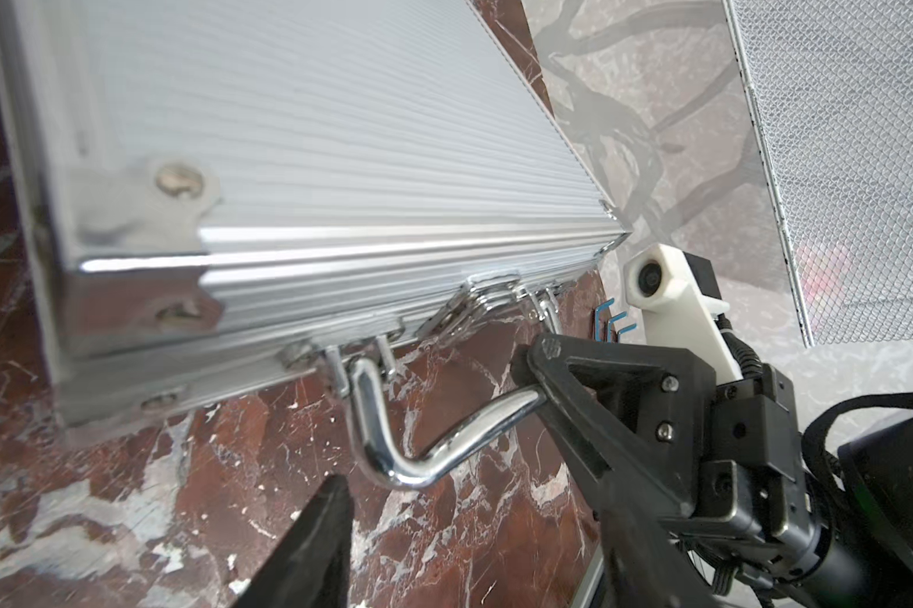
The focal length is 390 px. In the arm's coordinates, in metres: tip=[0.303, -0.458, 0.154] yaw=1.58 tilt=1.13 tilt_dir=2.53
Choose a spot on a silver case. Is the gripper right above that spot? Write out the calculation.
Silver case: at (291, 152)
Going straight down, the gripper lands at: (255, 463)
Offset right in the picture ≈ -0.057 m (as if seen from straight overhead; perspective puts the point's pixel right of the landing spot)
Offset up in the picture ≈ 0.064 m
Picture right, in the arm's axes = (cos(yaw), sin(yaw)) = (cos(1.58), sin(1.58)) = (-0.009, 1.000)
Picture up, in the arm's axes = (-sin(yaw), cos(yaw)) = (-1.000, -0.009)
Move = offset right × picture right + offset up × picture up = -0.057 × (-0.009, 1.000) + 0.064 × (-1.000, -0.009) = (-0.063, -0.058) m
Goal = tip + move = (0.303, -0.458) + (-0.063, -0.058) = (0.240, -0.516) m
Distance to move = √((-0.063)² + (-0.058)²) = 0.086 m
Lined up (within 0.02 m)? 0.086 ≥ 0.02, so no
